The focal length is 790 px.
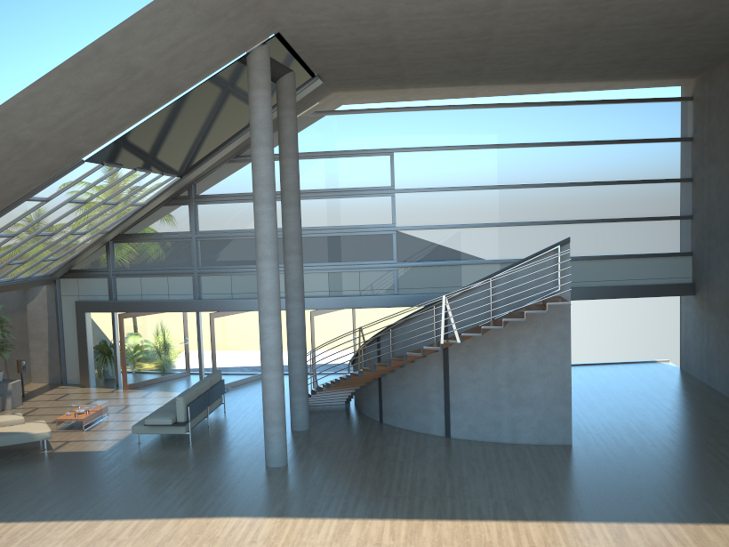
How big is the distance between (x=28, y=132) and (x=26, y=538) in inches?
216

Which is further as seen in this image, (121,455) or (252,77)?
(121,455)

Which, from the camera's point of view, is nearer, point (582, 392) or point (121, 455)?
point (121, 455)

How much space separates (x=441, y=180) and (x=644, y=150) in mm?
4963

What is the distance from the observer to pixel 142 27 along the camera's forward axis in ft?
31.7

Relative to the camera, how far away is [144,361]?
20.3 metres

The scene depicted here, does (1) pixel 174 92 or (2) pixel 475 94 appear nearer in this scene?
(1) pixel 174 92

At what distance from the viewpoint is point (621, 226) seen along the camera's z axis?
1943 centimetres

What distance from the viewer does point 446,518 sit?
10612mm

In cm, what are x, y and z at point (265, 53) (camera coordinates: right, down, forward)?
(-160, -353, 1271)

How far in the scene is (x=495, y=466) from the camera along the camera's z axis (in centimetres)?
1284

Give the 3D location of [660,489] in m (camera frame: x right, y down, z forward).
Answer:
(4.29, 3.14, 11.57)

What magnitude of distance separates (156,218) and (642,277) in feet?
39.7

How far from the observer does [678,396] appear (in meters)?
17.4

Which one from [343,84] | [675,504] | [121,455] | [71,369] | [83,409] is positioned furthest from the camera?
[71,369]

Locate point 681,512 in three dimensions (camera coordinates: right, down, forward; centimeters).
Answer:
(423, 320, 1065)

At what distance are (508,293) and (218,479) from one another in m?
5.87

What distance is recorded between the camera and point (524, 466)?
1280cm

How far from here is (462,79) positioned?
1782 cm

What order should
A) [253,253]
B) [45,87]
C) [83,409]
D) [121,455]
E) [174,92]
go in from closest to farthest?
[45,87]
[174,92]
[121,455]
[83,409]
[253,253]

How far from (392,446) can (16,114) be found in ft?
27.1

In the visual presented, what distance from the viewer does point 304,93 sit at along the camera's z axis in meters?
16.9

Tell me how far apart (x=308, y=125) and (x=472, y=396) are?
26.7 feet
